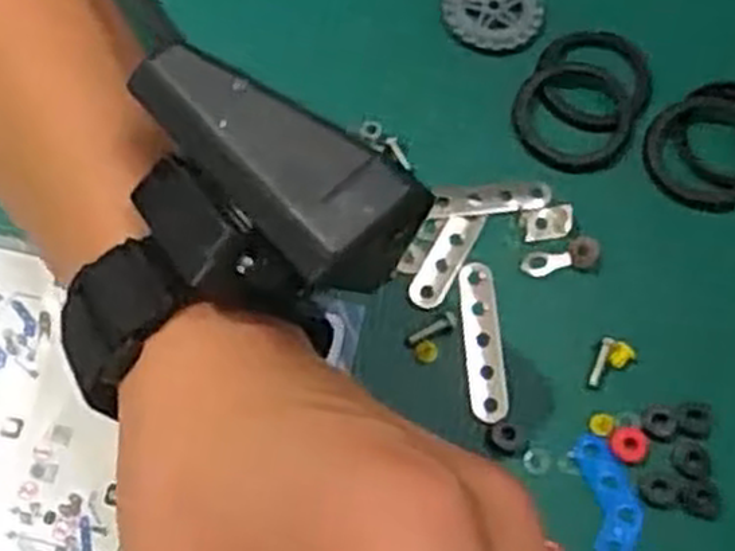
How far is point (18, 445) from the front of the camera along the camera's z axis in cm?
29.1

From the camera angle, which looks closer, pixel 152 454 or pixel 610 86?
pixel 152 454

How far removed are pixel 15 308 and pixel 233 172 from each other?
117 millimetres

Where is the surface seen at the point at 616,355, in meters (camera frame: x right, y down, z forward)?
(0.073, 0.024, 0.306)

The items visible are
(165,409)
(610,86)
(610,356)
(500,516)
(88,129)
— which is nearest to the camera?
(500,516)

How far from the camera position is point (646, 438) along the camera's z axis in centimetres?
29.8

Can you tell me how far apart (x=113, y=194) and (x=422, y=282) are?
106 mm

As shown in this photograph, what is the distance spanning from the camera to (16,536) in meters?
0.279

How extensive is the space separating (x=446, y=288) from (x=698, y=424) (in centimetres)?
8.2

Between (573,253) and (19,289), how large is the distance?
169 millimetres

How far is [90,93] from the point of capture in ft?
0.853

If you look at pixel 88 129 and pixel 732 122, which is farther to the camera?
pixel 732 122

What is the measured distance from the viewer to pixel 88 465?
0.289 m

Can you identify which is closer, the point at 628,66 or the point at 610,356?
the point at 610,356

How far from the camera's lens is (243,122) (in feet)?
0.747

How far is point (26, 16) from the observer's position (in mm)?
267

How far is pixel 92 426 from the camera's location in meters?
0.295

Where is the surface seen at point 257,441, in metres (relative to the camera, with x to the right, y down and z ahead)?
(-0.022, 0.032, 0.201)

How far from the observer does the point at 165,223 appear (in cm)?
22.8

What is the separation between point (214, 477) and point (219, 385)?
0.85 inches

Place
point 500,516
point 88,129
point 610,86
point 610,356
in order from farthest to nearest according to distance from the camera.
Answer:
point 610,86, point 610,356, point 88,129, point 500,516

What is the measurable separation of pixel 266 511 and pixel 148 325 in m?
0.057

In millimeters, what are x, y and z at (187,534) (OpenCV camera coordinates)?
(-35, 51, 202)
